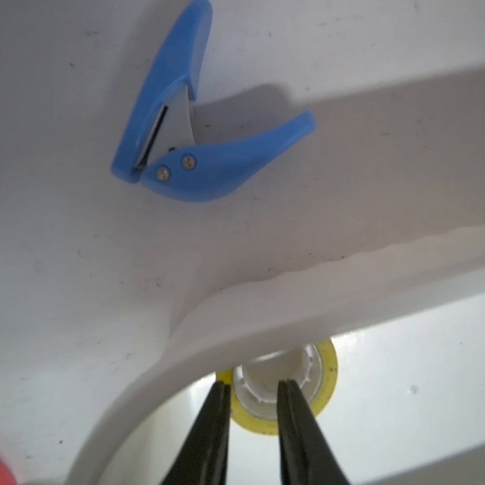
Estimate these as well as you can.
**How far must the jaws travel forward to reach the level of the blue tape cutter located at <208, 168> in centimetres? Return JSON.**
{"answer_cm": 2.6}

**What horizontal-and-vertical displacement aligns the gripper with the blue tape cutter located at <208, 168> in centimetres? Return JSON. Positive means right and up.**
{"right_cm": -1.6, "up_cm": 6.7}

